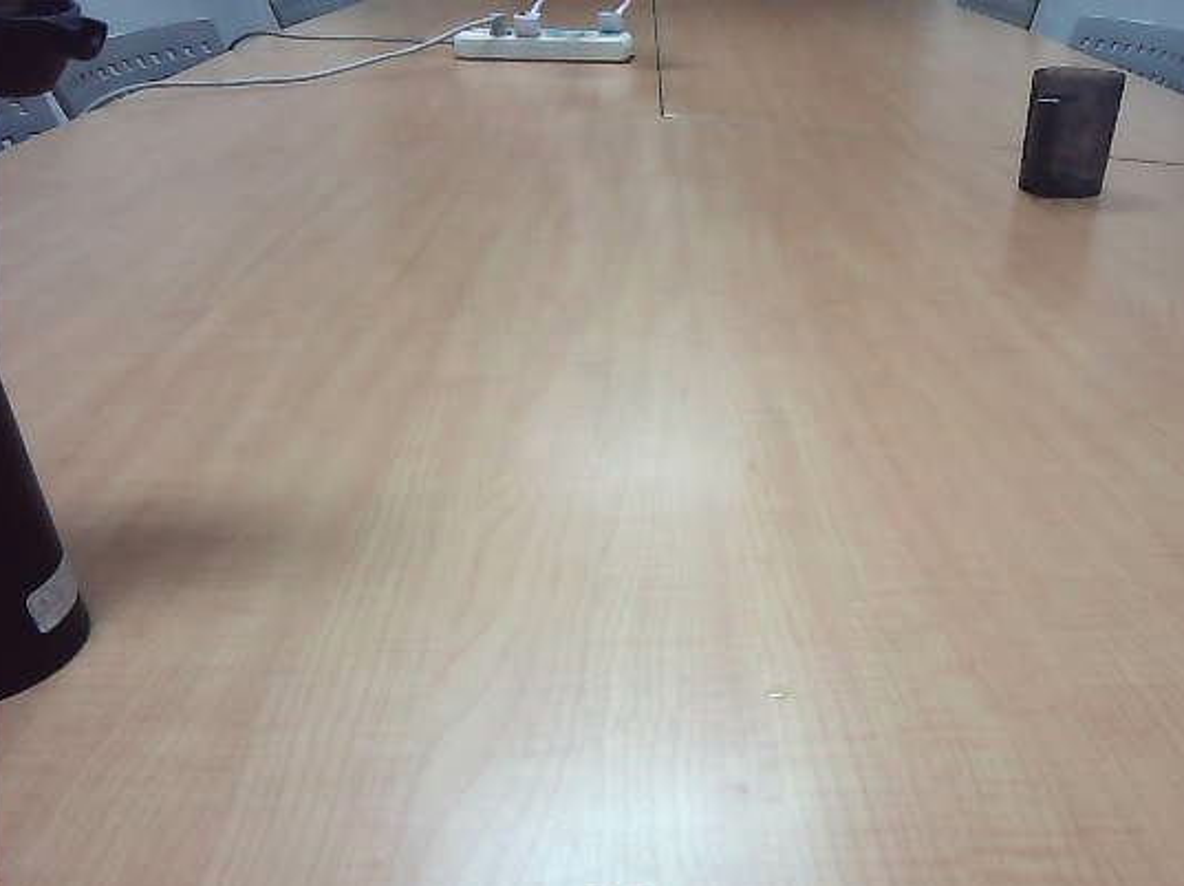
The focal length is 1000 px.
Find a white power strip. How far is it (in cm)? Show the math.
Pixel: (554, 45)
Edge pixels: (455, 45), (631, 45)
Span in the image = 631 - 455 = 176 px
Physical span ≈ 26.9 cm
Distance from the camera = focal length × physical span / span in the image = 1000 × 26.9 / 176 = 152.8 cm
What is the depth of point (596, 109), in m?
1.212
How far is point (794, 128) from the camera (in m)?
1.121
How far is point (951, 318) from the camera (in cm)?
60.9
